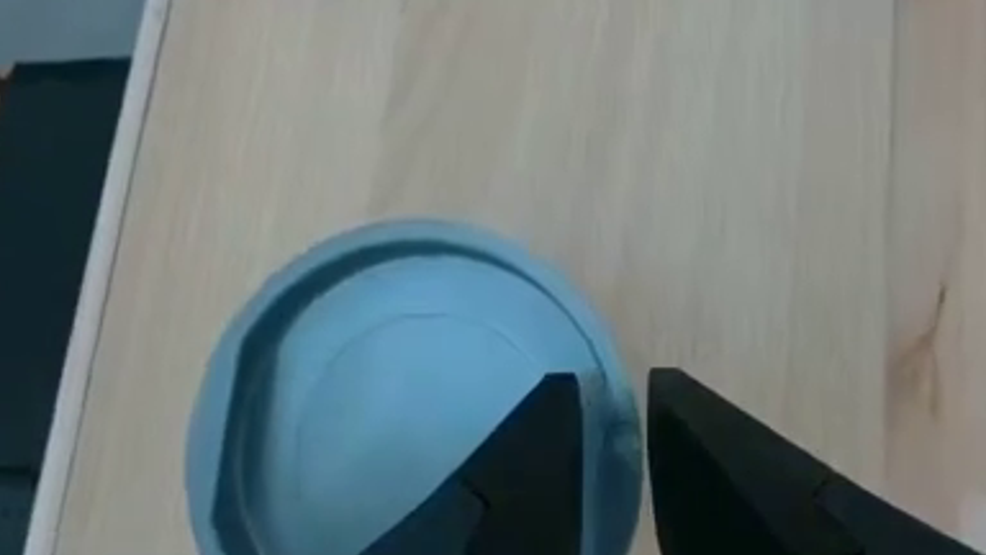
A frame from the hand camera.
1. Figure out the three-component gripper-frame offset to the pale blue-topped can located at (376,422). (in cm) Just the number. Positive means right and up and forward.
[-3.0, 0.0, -0.4]
